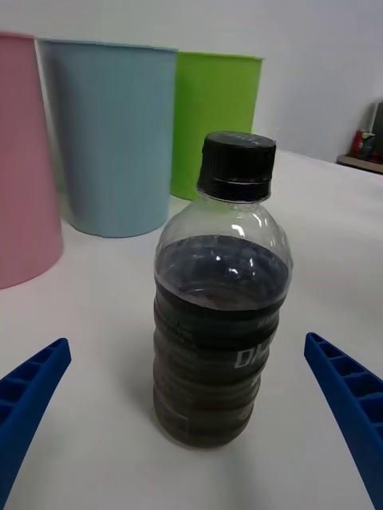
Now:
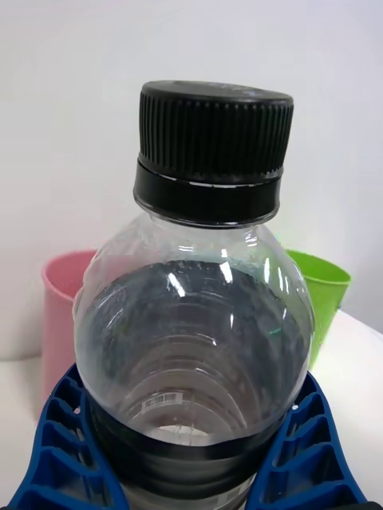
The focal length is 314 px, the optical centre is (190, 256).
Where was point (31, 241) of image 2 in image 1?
out of view
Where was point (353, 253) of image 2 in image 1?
[275, 72]
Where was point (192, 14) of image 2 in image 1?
out of view
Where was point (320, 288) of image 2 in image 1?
[230, 67]
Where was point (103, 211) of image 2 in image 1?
out of view
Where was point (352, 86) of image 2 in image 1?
out of view
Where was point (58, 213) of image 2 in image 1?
out of view
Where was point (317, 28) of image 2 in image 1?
out of view
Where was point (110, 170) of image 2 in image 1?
out of view
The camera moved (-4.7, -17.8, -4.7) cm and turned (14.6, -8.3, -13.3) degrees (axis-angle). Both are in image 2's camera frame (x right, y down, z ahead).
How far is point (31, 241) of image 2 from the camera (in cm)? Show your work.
In image 1: out of view, so can't triangulate
Depth by eye ≈ 45.1 cm
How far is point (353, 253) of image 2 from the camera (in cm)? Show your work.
In image 1: (275, 72)
Lens distortion: small
Corrected for the turn = (275, 72) rotated by (-14.6, 8.3, 13.3) degrees = (345, 187)
Disparity in y = 187 - 253 = -66 px
Pixels from centre = 187 - 256 = -69 px
Depth = (focal length · move down - pixels from centre · move ahead) / disparity = (314 · (-17.8) - (-69) · (-4.7)) / (-66) = (-5589.2 - 324.3) / (-66) = -5913.5 / (-66) = 89.6 cm
